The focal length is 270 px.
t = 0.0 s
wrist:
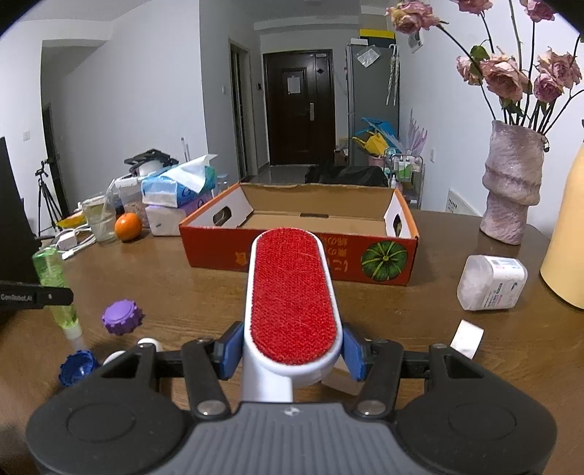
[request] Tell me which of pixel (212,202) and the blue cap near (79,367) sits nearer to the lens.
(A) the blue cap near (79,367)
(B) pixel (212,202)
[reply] (A)
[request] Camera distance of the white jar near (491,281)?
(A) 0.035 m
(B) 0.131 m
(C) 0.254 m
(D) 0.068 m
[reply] (C)
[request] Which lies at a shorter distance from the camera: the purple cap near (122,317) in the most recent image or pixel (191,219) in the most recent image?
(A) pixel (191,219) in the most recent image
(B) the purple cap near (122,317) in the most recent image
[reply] (B)
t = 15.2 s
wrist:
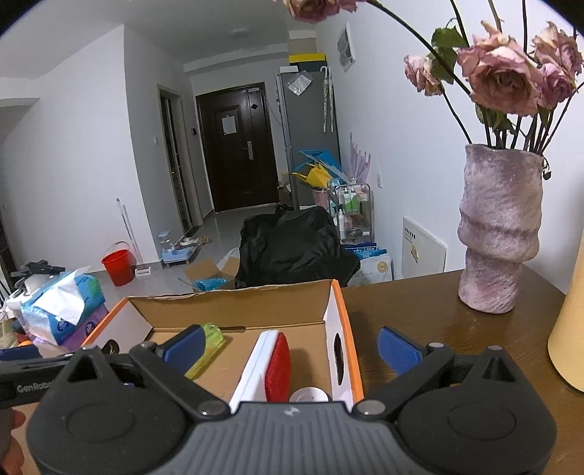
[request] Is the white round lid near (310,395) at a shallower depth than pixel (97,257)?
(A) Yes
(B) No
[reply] (A)
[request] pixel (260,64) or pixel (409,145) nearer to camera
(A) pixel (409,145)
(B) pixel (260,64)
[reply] (A)
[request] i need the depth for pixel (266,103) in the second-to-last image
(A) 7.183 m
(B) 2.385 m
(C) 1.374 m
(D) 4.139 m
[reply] (D)
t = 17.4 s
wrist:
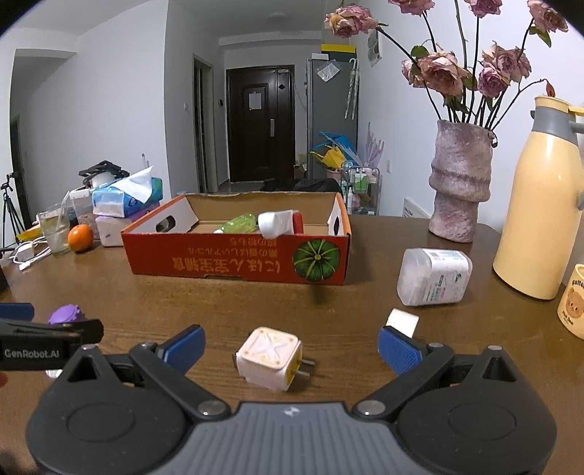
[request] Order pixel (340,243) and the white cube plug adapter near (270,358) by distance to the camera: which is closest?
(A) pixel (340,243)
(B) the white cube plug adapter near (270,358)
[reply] (B)
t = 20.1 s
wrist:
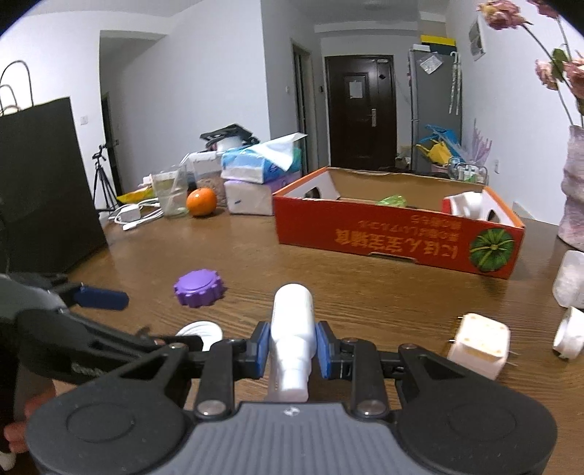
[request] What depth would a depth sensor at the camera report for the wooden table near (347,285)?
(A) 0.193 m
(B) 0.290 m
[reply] (B)
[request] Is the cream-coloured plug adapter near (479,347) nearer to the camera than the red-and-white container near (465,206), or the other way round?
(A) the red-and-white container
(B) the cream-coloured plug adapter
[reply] (B)
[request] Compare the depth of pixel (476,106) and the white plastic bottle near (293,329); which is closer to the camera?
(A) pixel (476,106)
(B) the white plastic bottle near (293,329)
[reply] (B)
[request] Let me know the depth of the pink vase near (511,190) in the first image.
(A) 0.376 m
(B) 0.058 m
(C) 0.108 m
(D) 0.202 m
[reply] (A)
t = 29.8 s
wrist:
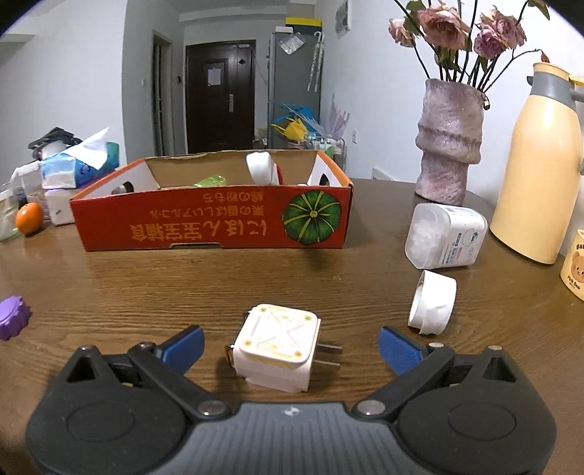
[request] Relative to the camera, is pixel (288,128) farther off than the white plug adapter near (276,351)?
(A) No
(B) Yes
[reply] (B)
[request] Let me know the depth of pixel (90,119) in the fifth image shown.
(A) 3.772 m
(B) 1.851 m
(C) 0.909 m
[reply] (B)
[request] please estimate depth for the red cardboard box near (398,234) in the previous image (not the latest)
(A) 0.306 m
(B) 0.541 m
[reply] (A)
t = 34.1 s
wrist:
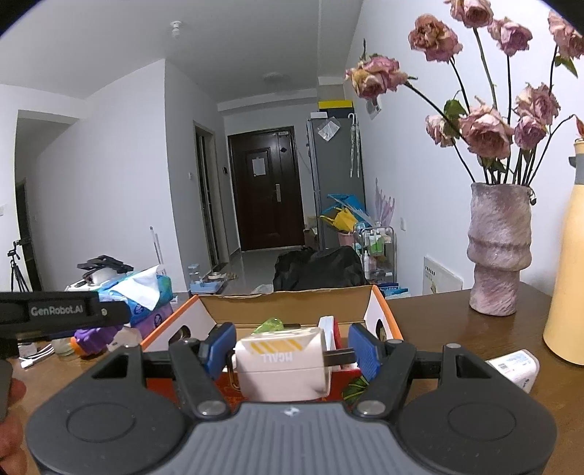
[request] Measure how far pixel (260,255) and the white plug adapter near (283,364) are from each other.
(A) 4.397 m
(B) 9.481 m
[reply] (A)
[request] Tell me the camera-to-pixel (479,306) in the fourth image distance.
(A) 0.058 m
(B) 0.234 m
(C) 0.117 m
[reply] (B)
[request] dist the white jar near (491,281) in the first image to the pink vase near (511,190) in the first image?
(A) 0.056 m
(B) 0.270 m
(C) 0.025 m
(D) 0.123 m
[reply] (B)
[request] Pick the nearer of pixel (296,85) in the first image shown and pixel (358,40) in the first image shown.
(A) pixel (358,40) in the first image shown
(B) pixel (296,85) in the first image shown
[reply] (A)
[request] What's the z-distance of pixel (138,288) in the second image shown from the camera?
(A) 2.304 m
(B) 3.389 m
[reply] (A)
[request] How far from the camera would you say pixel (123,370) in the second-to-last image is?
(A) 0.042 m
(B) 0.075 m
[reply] (B)
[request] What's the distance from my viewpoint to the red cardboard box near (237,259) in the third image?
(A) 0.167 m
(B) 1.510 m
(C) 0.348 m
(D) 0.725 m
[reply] (C)
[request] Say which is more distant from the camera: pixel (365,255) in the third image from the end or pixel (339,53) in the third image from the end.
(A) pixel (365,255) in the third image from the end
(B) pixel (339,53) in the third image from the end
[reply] (B)
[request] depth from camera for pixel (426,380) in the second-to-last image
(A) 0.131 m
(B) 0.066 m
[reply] (B)
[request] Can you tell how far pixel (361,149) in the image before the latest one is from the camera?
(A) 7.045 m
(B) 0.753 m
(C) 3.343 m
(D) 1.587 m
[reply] (D)
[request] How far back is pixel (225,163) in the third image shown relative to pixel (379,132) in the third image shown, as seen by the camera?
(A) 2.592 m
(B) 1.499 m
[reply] (A)
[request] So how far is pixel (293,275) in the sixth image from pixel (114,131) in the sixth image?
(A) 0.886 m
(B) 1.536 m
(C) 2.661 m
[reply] (C)
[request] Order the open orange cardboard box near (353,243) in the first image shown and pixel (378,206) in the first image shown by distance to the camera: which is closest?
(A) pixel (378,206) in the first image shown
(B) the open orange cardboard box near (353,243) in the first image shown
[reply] (B)
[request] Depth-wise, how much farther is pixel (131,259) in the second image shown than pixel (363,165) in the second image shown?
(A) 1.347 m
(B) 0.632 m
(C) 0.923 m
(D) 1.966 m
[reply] (B)
